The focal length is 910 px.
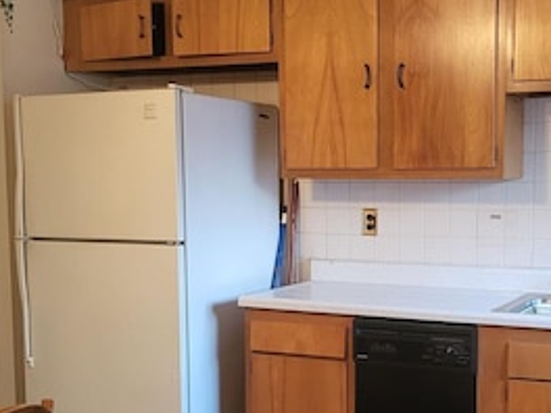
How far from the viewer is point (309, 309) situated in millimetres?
3170

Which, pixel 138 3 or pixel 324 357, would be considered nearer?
pixel 324 357

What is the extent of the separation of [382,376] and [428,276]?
0.61 meters

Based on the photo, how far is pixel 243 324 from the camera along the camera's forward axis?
3.56m

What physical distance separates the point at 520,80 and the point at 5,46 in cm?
201

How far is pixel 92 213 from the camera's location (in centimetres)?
341

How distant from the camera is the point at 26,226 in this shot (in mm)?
3572

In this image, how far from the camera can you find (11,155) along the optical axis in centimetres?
373

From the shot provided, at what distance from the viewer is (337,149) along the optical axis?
3362 mm

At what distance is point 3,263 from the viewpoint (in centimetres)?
375

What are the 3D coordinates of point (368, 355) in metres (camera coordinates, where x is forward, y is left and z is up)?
(3.05, -0.32, -0.51)

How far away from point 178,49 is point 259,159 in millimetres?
544

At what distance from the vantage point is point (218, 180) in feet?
11.3

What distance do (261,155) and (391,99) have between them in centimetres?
67

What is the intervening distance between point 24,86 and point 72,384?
123 cm

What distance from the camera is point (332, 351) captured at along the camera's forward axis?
315 cm

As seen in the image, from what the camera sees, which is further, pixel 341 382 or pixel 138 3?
pixel 138 3

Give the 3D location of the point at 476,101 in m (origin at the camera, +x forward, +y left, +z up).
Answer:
(3.10, -0.69, 0.36)

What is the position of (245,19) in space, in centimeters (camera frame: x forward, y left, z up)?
(357, 11, 71)

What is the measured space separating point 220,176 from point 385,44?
2.53ft
